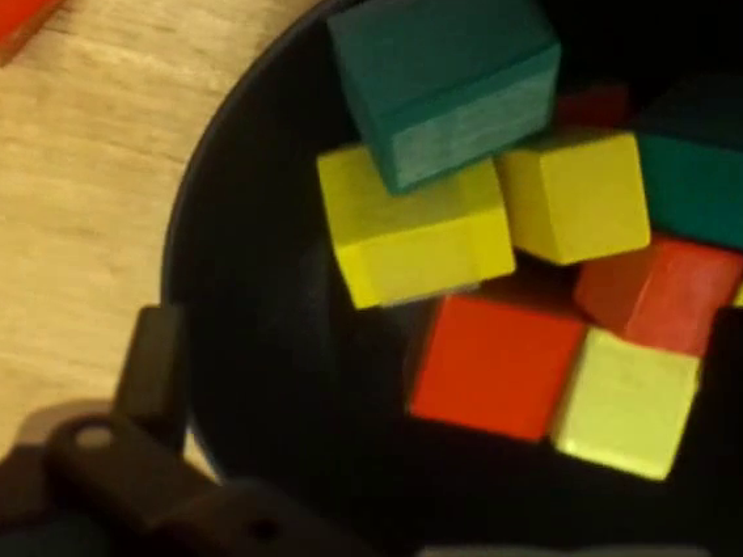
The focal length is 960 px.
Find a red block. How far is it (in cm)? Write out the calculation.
Location: (653, 292)
Edges: (647, 345), (671, 237)
Span in pixels = √((671 − 647)² + (345 − 237)²) = 111 px
True span ≈ 2.7 cm
Depth = focal length × true span / span in pixels = 960 × 2.7 / 111 = 23.4 cm
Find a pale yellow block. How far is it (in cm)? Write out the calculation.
Location: (619, 427)
Edges: (606, 466), (643, 347)
Span in pixels = √((643 − 606)² + (466 − 347)²) = 125 px
True span ≈ 3.1 cm
Depth = focal length × true span / span in pixels = 960 × 3.1 / 125 = 23.8 cm
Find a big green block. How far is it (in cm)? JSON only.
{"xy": [450, 50], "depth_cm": 19.0}
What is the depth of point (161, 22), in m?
0.25
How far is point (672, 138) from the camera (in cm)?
20.5
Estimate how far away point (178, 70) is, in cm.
25.8
